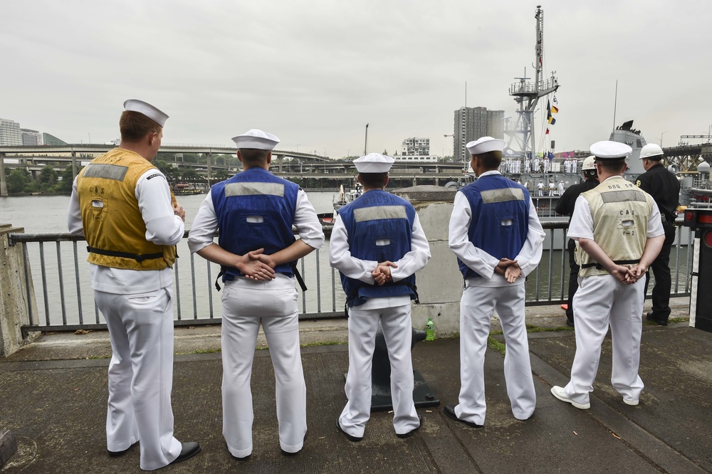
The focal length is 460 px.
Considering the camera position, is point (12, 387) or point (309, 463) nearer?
point (309, 463)

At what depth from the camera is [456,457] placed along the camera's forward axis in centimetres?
279

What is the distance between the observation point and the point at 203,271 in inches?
661

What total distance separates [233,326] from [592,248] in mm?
2525

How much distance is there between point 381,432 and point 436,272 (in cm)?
208

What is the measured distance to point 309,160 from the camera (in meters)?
71.7

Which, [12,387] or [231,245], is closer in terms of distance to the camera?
[231,245]

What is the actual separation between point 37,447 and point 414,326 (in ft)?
10.8

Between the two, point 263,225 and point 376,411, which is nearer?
point 263,225

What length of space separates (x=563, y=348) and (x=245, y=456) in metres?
3.28

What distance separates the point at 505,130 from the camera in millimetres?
37969

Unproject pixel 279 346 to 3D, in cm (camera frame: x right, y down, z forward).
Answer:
(-46, 66, 277)

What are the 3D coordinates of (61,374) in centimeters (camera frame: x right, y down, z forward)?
(-251, 117, 396)

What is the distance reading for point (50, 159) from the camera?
46031 millimetres

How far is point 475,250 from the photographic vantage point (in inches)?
125

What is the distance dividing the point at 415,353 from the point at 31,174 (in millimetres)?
76612

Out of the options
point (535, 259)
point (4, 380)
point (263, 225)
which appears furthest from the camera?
point (4, 380)

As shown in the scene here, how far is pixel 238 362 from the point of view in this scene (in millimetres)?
2752

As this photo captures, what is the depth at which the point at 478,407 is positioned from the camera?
3201 millimetres

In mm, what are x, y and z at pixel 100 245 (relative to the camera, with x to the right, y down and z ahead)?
(-1429, 46, 2588)

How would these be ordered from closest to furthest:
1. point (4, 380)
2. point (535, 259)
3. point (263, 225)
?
point (263, 225) < point (535, 259) < point (4, 380)

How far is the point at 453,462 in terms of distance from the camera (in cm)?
273

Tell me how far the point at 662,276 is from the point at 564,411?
2.85 metres
